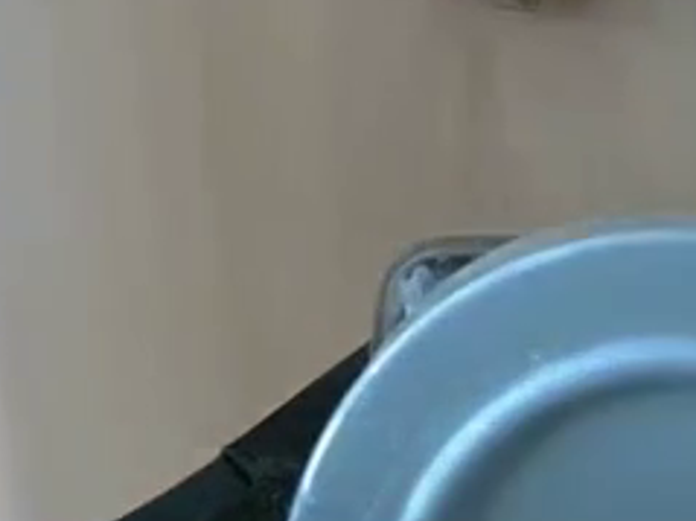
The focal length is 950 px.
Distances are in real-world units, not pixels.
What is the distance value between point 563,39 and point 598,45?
0.041 feet

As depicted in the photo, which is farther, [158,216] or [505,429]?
[158,216]

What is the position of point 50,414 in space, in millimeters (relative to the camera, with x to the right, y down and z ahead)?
(-108, 57, 383)

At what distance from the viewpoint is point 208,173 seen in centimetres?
36.4

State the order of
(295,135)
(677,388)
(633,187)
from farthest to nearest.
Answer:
(295,135)
(633,187)
(677,388)

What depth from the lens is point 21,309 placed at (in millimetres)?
387

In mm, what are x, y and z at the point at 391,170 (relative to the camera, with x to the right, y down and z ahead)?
(17, -33, 343)

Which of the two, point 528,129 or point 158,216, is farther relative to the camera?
point 158,216

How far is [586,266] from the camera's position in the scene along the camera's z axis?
60mm

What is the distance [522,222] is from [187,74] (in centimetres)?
13.8

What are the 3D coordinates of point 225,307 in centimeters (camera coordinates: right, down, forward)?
(-4.3, 1.7, 36.2)

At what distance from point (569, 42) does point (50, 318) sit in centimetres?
22.0

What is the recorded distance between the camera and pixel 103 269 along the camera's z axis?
377 mm

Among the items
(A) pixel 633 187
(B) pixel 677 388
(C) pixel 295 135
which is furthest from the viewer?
(C) pixel 295 135

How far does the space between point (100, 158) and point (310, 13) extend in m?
0.097

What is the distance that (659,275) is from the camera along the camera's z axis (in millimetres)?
59

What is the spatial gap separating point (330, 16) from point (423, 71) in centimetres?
4.1

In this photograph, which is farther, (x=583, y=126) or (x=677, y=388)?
(x=583, y=126)

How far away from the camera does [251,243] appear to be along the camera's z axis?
0.359 m

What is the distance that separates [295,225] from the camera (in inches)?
13.93

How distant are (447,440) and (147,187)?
1.059 feet

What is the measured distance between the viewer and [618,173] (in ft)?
1.043

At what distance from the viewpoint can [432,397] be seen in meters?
0.062
